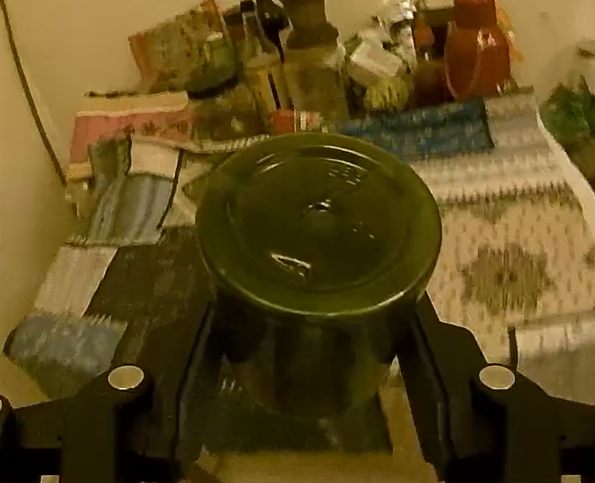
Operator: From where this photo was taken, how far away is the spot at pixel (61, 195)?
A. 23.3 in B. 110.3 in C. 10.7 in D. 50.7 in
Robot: D.
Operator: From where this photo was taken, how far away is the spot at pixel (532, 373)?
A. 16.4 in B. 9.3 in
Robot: A.
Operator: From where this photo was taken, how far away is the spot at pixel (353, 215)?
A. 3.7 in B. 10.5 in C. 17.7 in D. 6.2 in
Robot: A.
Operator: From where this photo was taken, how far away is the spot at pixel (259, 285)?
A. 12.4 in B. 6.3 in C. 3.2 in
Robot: C.
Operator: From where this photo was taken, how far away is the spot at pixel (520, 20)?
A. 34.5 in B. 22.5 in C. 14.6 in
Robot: A.
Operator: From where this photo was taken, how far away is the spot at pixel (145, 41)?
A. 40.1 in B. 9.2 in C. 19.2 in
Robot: A.
